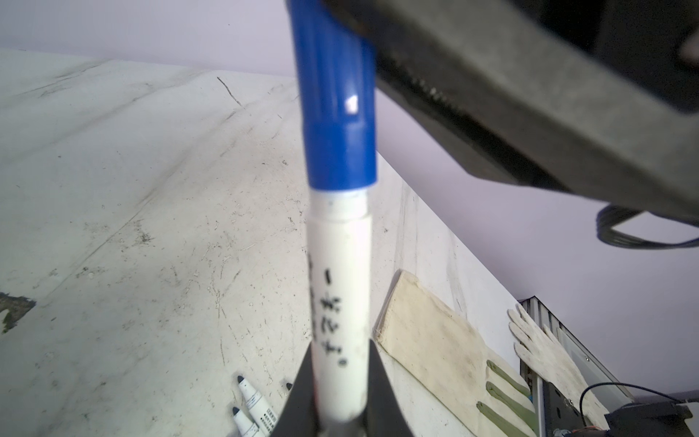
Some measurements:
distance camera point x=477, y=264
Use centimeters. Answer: 53
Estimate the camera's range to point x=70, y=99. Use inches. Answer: 11
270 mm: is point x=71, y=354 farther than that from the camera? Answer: No
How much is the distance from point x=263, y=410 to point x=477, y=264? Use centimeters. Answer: 49
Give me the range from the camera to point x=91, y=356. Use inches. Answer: 7
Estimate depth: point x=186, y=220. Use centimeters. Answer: 26
